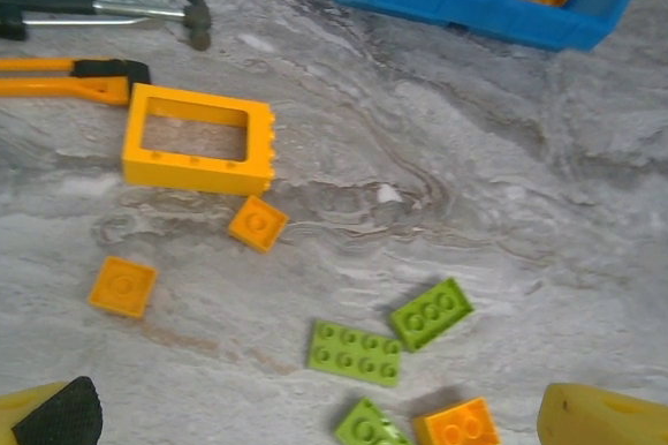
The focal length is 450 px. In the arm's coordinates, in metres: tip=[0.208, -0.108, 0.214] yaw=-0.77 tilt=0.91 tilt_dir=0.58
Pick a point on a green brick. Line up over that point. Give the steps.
Green brick: at (344, 352)
Where the gripper would land: (224, 433)
Offset right in the picture ≈ 0.076 m
Offset up in the picture ≈ 0.052 m
Picture right, in the arm's axes = (cos(yaw), sin(yaw)) = (cos(-0.77), sin(-0.77)) = (0.718, -0.696)
Picture up, in the arm's axes = (-sin(yaw), cos(yaw)) = (0.696, 0.718)
Move = offset right × picture right + offset up × picture up = 0.076 × (0.718, -0.696) + 0.052 × (0.696, 0.718) = (0.091, -0.016) m
Goal = tip + move = (0.208, -0.108) + (0.091, -0.016) = (0.299, -0.124) m
Length of the move = √(0.091² + (-0.016)²) = 0.092 m
Lined up already (within 0.02 m)? 0.092 ≥ 0.02, so no
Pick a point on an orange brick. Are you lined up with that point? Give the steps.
Orange brick: at (455, 434)
Where the gripper would land: (224, 433)
Offset right in the picture ≈ 0.148 m
Offset up in the picture ≈ 0.000 m
Picture right, in the arm's axes = (cos(yaw), sin(yaw)) = (cos(-0.77), sin(-0.77)) = (0.718, -0.696)
Picture up, in the arm's axes = (-sin(yaw), cos(yaw)) = (0.696, 0.718)
Move = offset right × picture right + offset up × picture up = 0.148 × (0.718, -0.696) + 0.000 × (0.696, 0.718) = (0.106, -0.103) m
Goal = tip + move = (0.208, -0.108) + (0.106, -0.103) = (0.314, -0.211) m
Length of the move = √(0.106² + (-0.103)²) = 0.148 m
Lined up (within 0.02 m)? 0.148 ≥ 0.02, so no
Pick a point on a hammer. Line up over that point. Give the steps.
Hammer: at (194, 17)
Where the gripper would land: (224, 433)
Offset right in the picture ≈ -0.051 m
Offset up in the picture ≈ 0.315 m
Picture right, in the arm's axes = (cos(yaw), sin(yaw)) = (cos(-0.77), sin(-0.77)) = (0.718, -0.696)
Picture up, in the arm's axes = (-sin(yaw), cos(yaw)) = (0.696, 0.718)
Move = offset right × picture right + offset up × picture up = -0.051 × (0.718, -0.696) + 0.315 × (0.696, 0.718) = (0.183, 0.262) m
Goal = tip + move = (0.208, -0.108) + (0.183, 0.262) = (0.391, 0.154) m
Length of the move = √(0.183² + 0.262²) = 0.320 m
Lined up already (within 0.02 m)? 0.320 ≥ 0.02, so no
